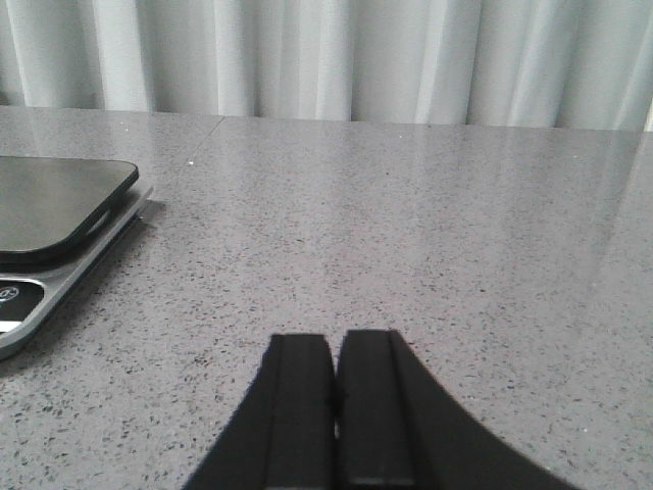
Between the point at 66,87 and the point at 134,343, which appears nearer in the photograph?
the point at 134,343

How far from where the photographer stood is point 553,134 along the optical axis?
64.7cm

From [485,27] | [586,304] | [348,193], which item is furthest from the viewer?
[485,27]

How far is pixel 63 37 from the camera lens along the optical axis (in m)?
0.667

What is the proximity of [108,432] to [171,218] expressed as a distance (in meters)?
0.203

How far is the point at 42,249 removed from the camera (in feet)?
0.860

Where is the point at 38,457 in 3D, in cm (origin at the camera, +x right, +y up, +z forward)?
(-10.7, -8.4, 19.0)

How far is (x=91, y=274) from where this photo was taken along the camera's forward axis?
0.307m

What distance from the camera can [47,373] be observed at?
23.0 cm

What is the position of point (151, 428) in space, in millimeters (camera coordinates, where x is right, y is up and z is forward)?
(-69, -79, 205)

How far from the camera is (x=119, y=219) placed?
327mm

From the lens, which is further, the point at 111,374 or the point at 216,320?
the point at 216,320

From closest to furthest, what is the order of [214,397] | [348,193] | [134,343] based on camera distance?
[214,397]
[134,343]
[348,193]

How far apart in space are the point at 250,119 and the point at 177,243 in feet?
1.162

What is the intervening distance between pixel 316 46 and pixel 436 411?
641 mm

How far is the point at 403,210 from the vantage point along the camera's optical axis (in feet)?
1.349

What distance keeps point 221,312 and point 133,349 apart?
1.93 inches

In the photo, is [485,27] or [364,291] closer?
[364,291]

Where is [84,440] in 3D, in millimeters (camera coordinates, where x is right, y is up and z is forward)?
(-93, -81, 198)

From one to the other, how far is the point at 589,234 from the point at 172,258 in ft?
0.998

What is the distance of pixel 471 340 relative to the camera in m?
0.262

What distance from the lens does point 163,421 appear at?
20.8cm

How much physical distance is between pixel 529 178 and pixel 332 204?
21.1cm
